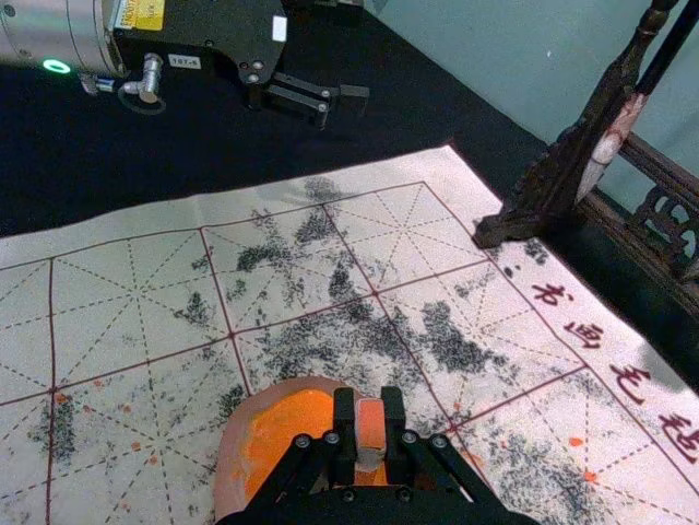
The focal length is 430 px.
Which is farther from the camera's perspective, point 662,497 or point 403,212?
point 403,212

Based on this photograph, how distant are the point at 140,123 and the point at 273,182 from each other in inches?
6.01

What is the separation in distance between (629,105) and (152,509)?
0.322 meters

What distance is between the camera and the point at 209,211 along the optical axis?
336 mm

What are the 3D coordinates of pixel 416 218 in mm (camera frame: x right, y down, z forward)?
(57, -36, 352)

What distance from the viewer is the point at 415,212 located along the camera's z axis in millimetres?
356

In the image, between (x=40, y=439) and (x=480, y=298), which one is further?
(x=480, y=298)

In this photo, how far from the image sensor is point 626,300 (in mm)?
306

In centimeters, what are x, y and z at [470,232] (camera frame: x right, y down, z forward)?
(9.9, -2.4, 34.4)

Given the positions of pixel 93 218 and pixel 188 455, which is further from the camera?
pixel 93 218

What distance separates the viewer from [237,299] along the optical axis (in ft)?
0.925

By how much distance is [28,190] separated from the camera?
33.3cm

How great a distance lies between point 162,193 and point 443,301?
9.27 inches

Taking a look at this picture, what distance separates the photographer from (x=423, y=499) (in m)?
0.105

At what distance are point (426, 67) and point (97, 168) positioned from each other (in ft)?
1.328

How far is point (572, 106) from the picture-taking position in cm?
40.6

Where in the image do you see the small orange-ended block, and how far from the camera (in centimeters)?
(369, 426), 14.9 centimeters

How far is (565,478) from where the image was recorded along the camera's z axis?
0.724 ft
